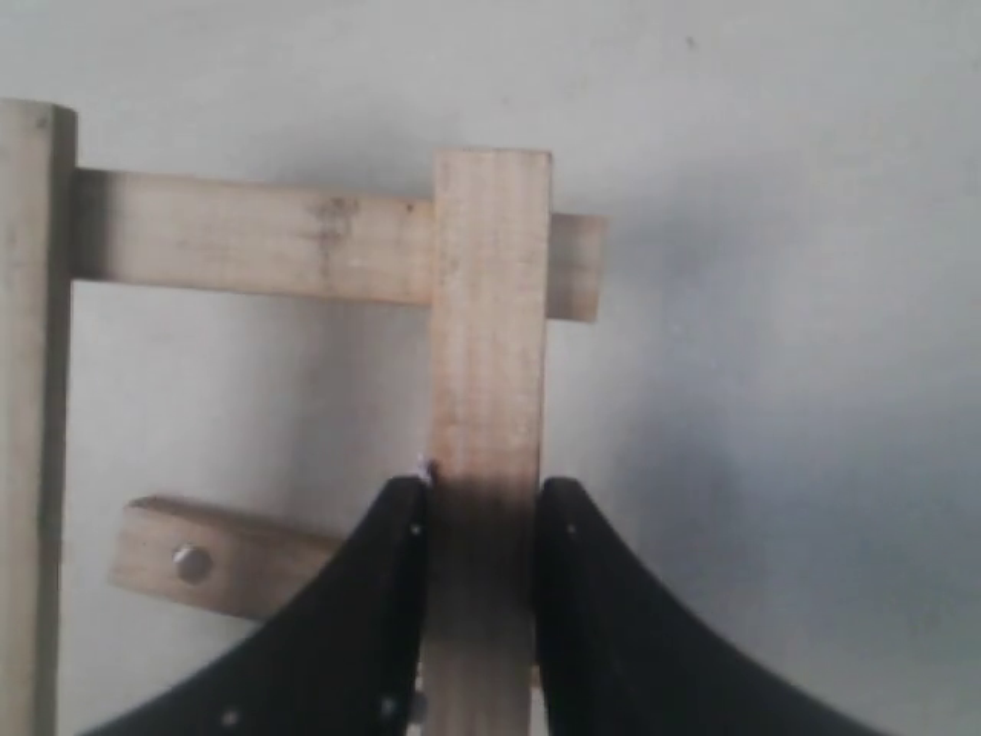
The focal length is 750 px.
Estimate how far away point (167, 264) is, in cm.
11.2
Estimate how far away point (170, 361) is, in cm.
16.9
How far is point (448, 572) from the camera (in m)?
0.087
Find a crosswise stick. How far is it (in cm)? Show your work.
Position in the image: (492, 192)
Opposite edges: (432, 442), (539, 445)
Apparent size = √((539 − 432)² + (445 − 442)²) = 107 px
Real size ≈ 1.5 cm
Distance from the camera = focal length × real size / apparent size = 750 × 1.5 / 107 = 10.5 cm
